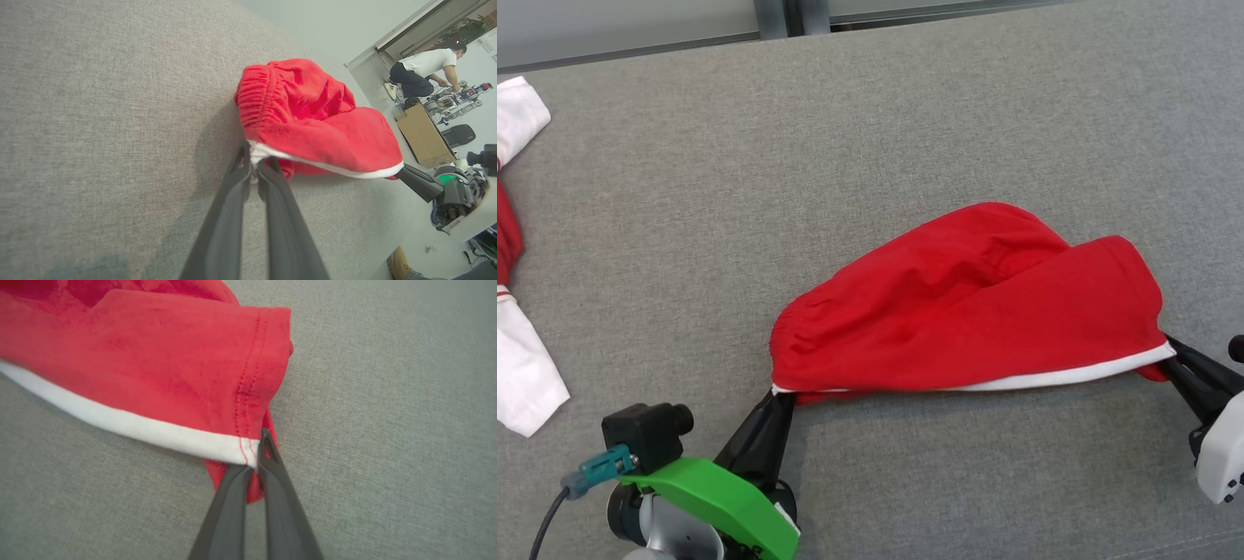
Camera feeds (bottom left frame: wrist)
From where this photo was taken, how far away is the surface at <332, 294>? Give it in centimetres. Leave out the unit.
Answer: 22.0
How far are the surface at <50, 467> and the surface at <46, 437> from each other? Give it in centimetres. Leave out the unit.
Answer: 2.5
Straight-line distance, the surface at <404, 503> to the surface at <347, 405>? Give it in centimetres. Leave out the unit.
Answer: 7.6
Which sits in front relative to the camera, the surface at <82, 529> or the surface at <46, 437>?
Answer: surface at <82, 529>
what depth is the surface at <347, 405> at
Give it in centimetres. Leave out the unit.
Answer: 15.0
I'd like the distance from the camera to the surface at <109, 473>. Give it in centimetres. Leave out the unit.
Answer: 13.0
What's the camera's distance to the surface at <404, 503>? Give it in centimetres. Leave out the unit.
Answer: 12.1
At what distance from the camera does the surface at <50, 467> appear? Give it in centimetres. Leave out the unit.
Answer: 13.3
